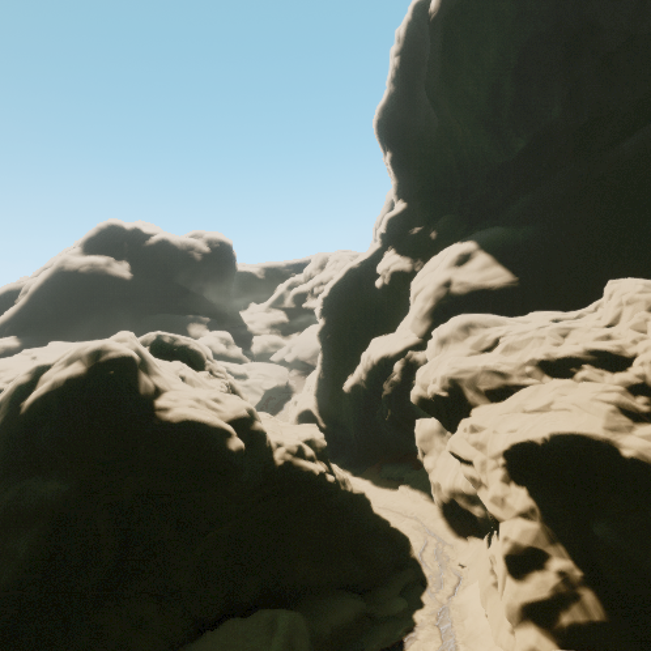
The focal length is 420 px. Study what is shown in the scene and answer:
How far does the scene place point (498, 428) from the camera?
49.5ft

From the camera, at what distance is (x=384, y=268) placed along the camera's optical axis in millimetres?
40104

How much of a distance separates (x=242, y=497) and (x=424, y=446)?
15588 mm

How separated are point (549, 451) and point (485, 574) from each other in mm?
5229

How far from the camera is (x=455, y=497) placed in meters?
21.9

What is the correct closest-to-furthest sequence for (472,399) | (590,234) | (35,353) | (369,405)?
(472,399) → (590,234) → (369,405) → (35,353)

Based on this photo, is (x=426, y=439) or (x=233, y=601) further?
(x=426, y=439)

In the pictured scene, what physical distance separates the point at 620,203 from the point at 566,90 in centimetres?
1212

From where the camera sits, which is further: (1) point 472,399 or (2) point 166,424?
(1) point 472,399

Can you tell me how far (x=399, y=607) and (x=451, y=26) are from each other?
4089cm

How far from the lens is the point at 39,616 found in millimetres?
9046

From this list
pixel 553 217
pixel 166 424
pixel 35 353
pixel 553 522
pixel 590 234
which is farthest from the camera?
pixel 35 353

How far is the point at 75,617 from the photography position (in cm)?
963

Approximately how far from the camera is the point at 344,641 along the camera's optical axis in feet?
44.7

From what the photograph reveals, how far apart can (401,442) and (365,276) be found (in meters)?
17.5

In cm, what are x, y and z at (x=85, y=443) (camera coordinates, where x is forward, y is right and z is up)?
(1018, -607, -303)

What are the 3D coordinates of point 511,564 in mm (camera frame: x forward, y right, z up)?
(12292, 5634, -7268)

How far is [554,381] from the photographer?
53.5 ft

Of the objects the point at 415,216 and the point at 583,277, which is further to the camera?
the point at 415,216

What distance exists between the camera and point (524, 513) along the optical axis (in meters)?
12.9

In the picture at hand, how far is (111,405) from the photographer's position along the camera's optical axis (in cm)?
1034

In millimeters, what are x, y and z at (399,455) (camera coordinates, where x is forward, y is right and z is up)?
(35958, 6432, -11518)

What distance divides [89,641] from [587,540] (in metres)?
13.9
